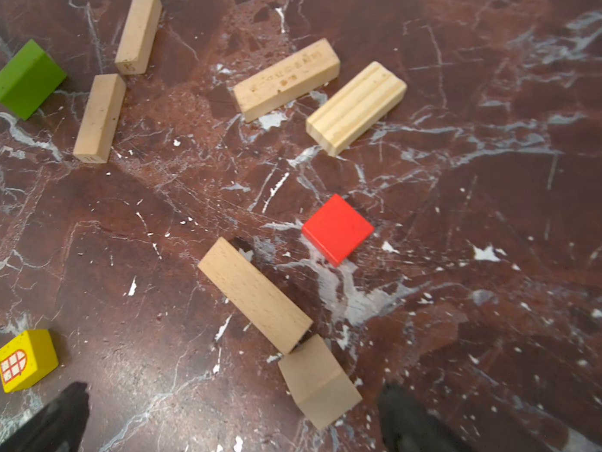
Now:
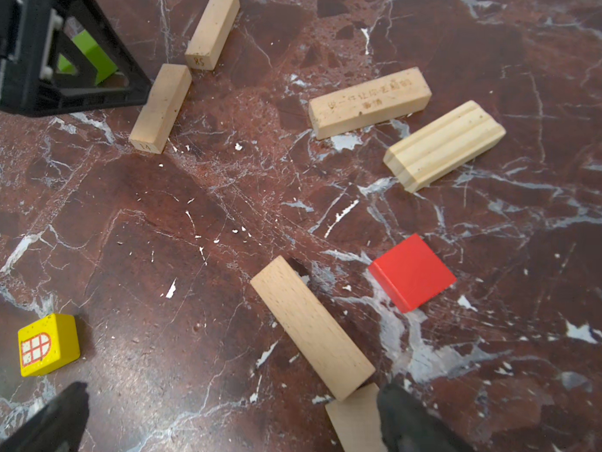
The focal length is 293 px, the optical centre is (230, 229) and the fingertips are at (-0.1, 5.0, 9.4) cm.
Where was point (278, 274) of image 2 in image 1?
[221, 254]
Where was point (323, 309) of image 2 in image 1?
[264, 278]
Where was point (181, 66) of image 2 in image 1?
[112, 74]
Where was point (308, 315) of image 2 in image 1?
[251, 285]
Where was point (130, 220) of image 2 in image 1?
[87, 230]
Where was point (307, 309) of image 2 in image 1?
[249, 280]
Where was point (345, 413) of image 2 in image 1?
[291, 364]
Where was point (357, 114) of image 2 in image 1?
[276, 92]
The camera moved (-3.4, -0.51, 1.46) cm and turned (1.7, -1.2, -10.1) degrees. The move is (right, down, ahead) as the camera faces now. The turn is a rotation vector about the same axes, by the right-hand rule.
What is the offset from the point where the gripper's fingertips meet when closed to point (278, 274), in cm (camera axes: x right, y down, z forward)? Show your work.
In image 1: (221, 254)
Lens distortion: small
With the camera's turn undone = (221, 254) rotated by (-1.7, 1.2, 10.1) degrees = (222, 261)
Shift in x = 222 - 278 = -56 px
Pixels from centre = 222 - 230 = -8 px
Depth = (focal length * move right - pixels from centre * move ahead) / shift = (293 * (-3.4) - (-8) * 1.46) / (-56) = (-996.2 - (-11.68)) / (-56) = -984.52 / (-56) = 17.6 cm
Right of the camera ≈ 2.9 cm
Down from the camera ≈ 2.5 cm
Offset = (right, down, depth) - fingertips = (2.9, 2.5, 17.6) - (-0.1, 5.0, 9.4) = (3.0, -2.5, 8.2) cm
Between the fingers? no
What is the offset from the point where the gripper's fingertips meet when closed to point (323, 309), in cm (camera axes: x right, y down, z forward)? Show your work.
In image 1: (264, 278)
Lens distortion: small
With the camera's turn undone = (264, 278) rotated by (-1.7, 1.2, 10.1) degrees = (260, 293)
Shift in x = 260 - 323 = -63 px
Pixels from centre = 260 - 230 = 30 px
Depth = (focal length * move right - pixels from centre * move ahead) / shift = (293 * (-3.4) - 30 * 1.46) / (-63) = (-996.2 - 43.8) / (-63) = -1040 / (-63) = 16.5 cm
Right of the camera ≈ 5.3 cm
Down from the camera ≈ 4.2 cm
Offset = (right, down, depth) - fingertips = (5.3, 4.2, 16.5) - (-0.1, 5.0, 9.4) = (5.4, -0.8, 7.1) cm
Between the fingers? no
